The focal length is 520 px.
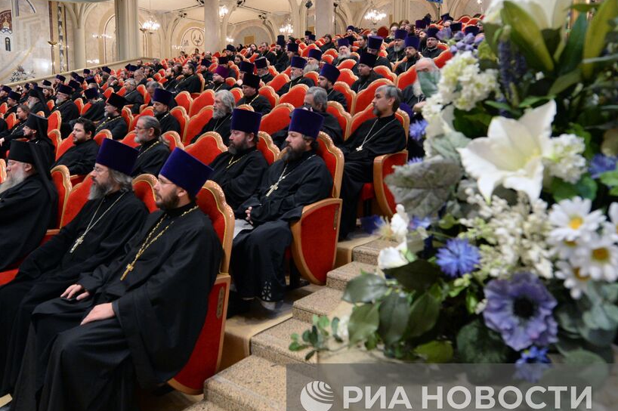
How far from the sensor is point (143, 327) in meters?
2.70

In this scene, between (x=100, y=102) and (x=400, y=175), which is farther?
(x=100, y=102)

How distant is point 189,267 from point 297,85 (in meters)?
4.79

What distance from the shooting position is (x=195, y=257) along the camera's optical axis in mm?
2880

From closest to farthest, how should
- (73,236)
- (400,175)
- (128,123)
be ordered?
(400,175) < (73,236) < (128,123)

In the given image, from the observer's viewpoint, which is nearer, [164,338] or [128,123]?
[164,338]

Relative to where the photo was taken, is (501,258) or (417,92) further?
(417,92)

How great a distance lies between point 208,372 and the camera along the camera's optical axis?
3.12 m

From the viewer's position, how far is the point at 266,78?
10134 mm

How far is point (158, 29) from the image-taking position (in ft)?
103

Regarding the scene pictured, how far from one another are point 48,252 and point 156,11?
3146cm

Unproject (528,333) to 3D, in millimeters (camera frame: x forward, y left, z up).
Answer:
(934, -381, -221)

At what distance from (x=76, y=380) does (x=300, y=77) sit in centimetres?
688

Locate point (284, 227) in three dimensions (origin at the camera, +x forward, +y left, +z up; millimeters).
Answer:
(3719, 182, -149)

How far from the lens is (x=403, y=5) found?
21.3m

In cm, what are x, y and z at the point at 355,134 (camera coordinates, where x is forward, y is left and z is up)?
(553, -49, 77)

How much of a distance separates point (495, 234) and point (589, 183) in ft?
0.62

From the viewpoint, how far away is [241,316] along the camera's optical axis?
3.69 meters

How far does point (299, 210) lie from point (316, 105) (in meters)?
1.93

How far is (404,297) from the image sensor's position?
111 cm

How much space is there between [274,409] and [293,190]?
2039 mm

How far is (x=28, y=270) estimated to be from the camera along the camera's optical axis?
3672mm

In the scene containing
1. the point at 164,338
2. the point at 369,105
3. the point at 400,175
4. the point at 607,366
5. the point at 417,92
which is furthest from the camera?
the point at 369,105
